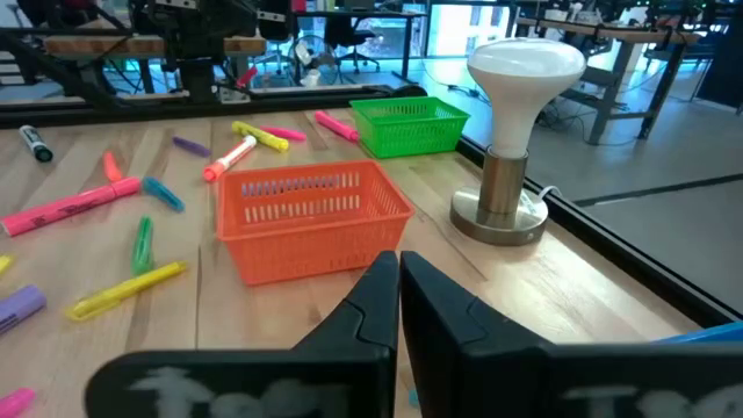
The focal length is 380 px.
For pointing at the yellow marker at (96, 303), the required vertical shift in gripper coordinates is down.
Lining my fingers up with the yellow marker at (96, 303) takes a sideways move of 21.2 cm left.
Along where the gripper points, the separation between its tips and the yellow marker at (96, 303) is 13.6 cm.
